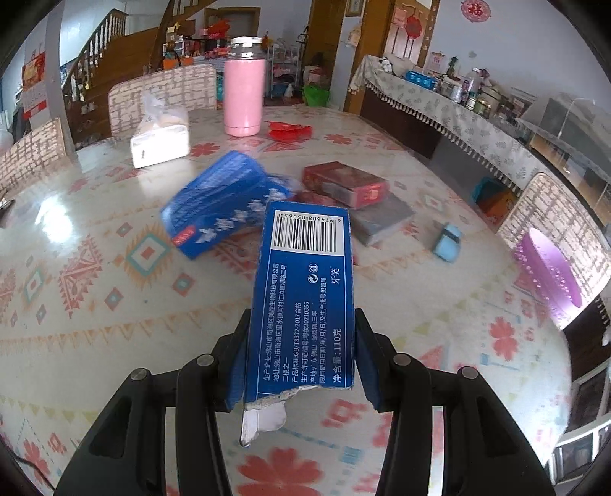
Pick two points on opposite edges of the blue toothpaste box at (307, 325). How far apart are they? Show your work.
Actual span ≈ 4.5 cm
Endpoints: (250, 322), (354, 329)
Apparent span = √((354 - 250)² + (329 - 322)²) = 104 px
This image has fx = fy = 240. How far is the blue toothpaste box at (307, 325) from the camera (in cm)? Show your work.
Depth = focal length · actual span / apparent span = 240 · 4.5 / 104 = 10.4 cm
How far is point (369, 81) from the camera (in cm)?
125.5
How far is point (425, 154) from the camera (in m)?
1.533
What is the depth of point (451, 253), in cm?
22.1
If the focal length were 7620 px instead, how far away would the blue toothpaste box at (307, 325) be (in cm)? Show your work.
Depth = focal length · actual span / apparent span = 7620 · 4.5 / 104 = 329.7 cm
